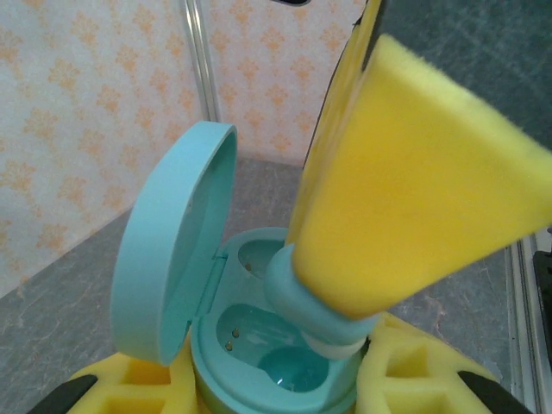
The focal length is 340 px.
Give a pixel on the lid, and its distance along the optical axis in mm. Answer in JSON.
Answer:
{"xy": [168, 250], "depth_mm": 53}

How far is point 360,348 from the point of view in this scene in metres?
0.072

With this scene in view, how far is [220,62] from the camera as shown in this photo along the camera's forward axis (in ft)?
2.777

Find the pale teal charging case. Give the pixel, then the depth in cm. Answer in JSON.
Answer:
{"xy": [259, 345], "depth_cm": 7.3}

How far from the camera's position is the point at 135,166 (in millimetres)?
754

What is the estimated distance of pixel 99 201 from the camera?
689 millimetres

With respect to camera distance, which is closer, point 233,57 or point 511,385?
point 511,385

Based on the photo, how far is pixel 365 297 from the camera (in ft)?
0.167

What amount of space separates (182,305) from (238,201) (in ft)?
2.143

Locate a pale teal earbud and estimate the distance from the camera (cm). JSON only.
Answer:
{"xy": [310, 302], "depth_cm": 5.8}

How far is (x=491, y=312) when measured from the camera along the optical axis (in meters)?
0.440

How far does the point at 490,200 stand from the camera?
0.039 meters

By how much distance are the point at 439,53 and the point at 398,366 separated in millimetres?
60

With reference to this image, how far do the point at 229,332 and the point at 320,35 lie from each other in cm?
75.0

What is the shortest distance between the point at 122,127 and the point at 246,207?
0.309 metres

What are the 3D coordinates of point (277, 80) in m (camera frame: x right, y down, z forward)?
(0.013, -0.302, 0.803)

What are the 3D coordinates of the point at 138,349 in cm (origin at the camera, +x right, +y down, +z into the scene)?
(-2.3, 2.4, 5.8)

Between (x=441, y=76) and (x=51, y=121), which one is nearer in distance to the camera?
(x=441, y=76)

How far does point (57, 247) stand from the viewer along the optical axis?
626 mm

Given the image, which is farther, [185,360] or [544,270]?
[544,270]
